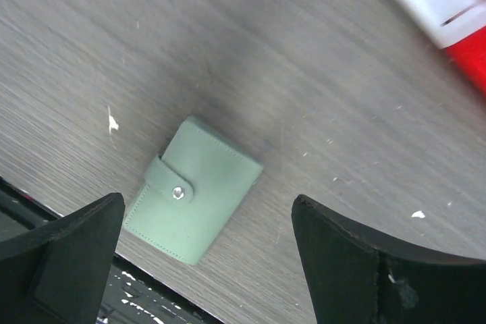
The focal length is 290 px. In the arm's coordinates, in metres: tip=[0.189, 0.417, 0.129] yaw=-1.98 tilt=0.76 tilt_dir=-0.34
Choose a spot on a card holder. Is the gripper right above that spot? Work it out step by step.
Card holder: pixel (203, 175)
Going straight down, the gripper lands at: (213, 176)
Gap right in the picture: about -0.008 m
Gap up in the picture: about 0.001 m
Picture right, in the arm's axes = (cos(yaw), sin(yaw)) = (cos(-1.98), sin(-1.98)) = (-0.398, -0.917)
Picture up, in the arm's axes = (-sin(yaw), cos(yaw)) = (0.917, -0.398)
Move = gap right * picture right + gap up * picture up = -0.008 * (-0.398, -0.917) + 0.001 * (0.917, -0.398) = (0.004, 0.007) m
Target = tip + move = (0.189, 0.417) + (0.004, 0.007) = (0.193, 0.424) m
Distance to move = sqrt(0.004^2 + 0.007^2) = 0.008 m
Lined up (within 0.02 m)? 0.008 < 0.02, so yes
